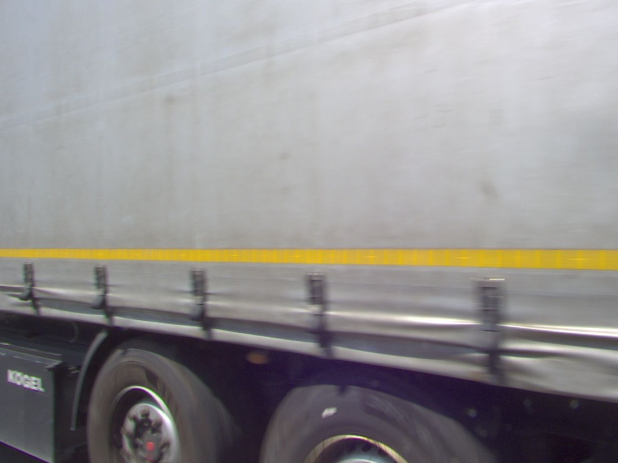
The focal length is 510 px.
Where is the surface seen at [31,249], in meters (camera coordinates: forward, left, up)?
(3.27, 1.60, -0.11)

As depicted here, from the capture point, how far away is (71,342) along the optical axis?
13.0ft

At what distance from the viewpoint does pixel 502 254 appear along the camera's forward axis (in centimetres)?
139

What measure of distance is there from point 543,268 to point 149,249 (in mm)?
1676

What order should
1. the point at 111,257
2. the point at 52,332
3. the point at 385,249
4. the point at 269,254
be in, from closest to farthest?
the point at 385,249 → the point at 269,254 → the point at 111,257 → the point at 52,332

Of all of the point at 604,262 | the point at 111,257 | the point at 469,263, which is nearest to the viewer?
the point at 604,262

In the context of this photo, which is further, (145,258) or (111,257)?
(111,257)

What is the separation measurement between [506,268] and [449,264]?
167 mm

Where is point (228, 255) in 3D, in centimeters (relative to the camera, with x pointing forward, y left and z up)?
(207, 30, -9)

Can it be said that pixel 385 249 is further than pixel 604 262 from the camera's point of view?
Yes

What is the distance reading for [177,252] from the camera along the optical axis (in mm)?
2288

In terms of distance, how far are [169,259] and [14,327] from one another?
306 cm

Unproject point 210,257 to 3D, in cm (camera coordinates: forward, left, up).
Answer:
(215, 39, -11)

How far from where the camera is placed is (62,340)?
396 cm

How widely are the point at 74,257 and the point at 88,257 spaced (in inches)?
4.9

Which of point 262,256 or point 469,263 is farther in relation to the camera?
point 262,256

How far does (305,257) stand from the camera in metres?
1.85

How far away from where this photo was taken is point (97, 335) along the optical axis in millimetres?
4010

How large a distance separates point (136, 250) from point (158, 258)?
0.47 feet

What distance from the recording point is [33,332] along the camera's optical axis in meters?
4.38

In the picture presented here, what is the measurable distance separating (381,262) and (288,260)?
400 mm

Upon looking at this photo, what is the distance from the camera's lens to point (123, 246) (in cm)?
252

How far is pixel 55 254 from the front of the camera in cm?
304
